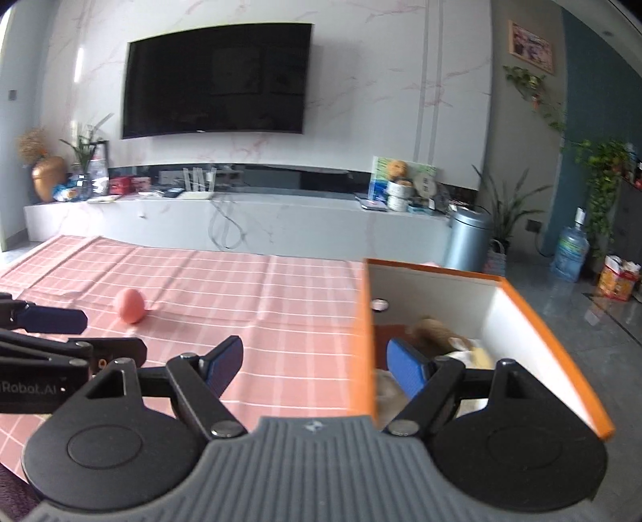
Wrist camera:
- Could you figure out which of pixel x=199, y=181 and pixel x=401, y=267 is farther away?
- pixel x=199, y=181
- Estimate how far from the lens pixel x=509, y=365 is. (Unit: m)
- roughly 0.08 metres
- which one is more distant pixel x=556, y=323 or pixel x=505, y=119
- pixel x=505, y=119
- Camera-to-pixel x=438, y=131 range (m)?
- roughly 1.64 metres
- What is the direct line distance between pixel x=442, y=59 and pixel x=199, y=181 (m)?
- roughly 1.73 metres
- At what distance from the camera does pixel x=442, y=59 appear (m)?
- roughly 1.42 metres
